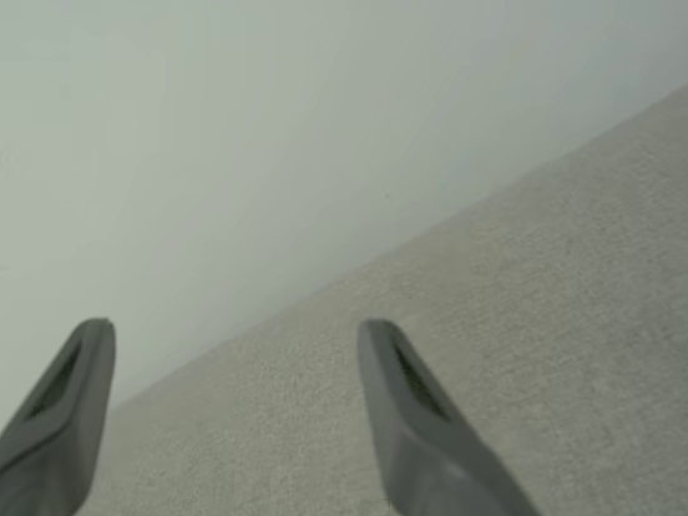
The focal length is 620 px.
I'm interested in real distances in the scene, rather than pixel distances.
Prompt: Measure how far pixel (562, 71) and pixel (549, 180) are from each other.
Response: Estimated: 20.3 cm.

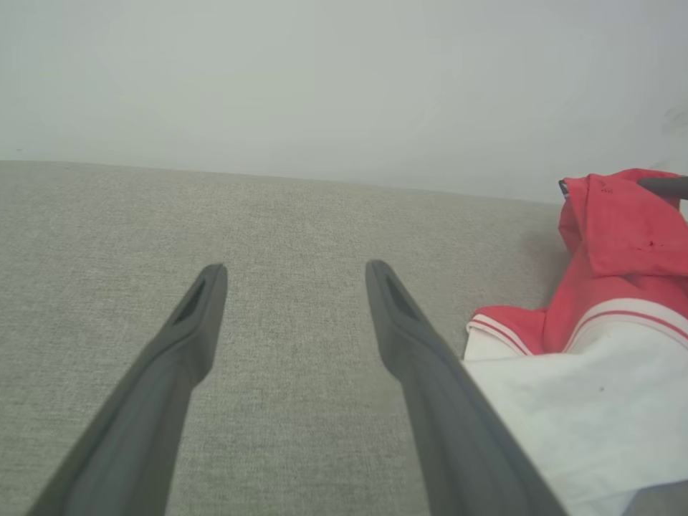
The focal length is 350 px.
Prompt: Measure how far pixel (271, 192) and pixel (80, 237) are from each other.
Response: Estimated: 17.9 cm.

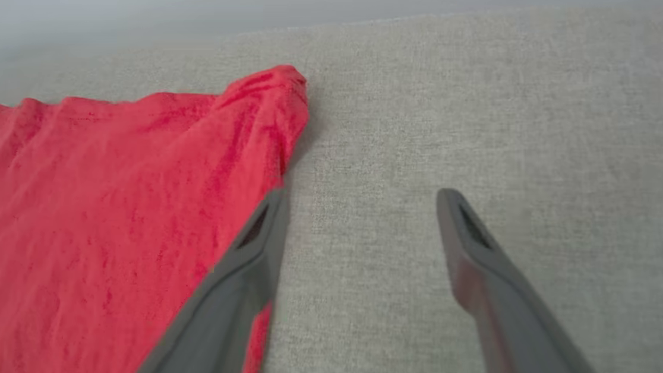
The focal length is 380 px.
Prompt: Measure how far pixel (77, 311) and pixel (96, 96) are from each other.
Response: Estimated: 17.8 cm.

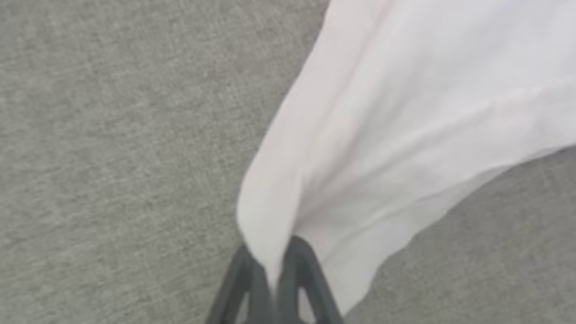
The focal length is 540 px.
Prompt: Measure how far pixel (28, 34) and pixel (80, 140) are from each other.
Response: Estimated: 3.6 cm.

